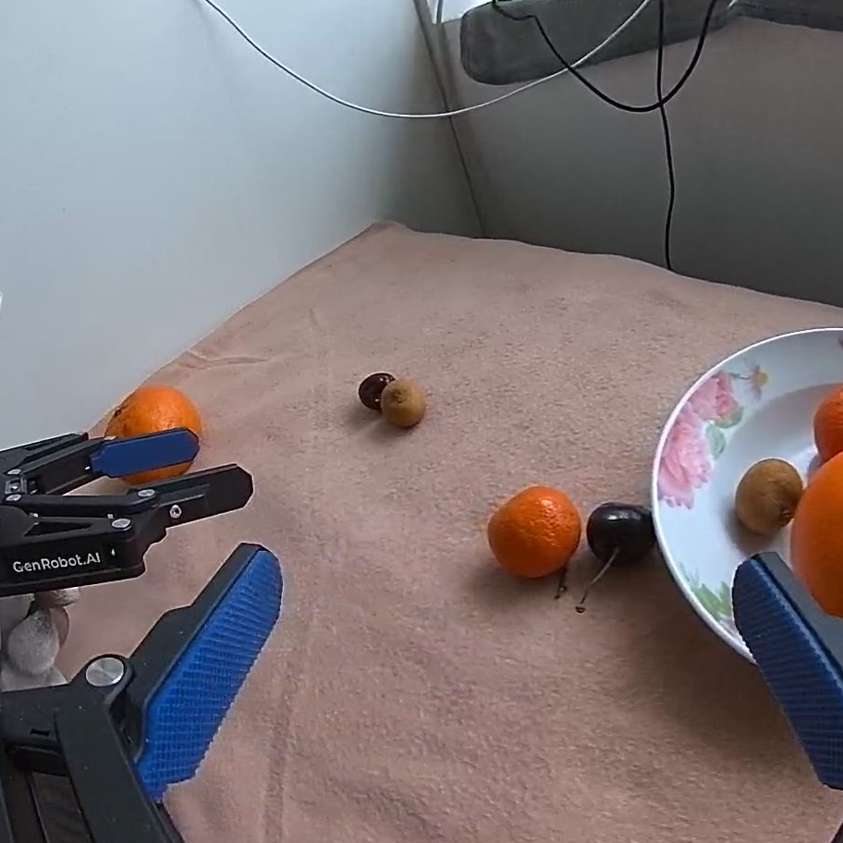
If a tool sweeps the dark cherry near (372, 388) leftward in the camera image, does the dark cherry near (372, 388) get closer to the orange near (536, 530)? no
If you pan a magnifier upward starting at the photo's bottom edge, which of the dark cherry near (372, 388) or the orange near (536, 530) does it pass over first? the orange
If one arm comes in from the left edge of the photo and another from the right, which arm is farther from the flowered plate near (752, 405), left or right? left
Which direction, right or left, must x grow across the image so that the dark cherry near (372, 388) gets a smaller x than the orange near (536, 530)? right
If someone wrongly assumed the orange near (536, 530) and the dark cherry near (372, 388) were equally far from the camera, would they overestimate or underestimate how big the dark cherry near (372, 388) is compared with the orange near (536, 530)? underestimate
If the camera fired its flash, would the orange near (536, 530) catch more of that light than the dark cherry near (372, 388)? yes
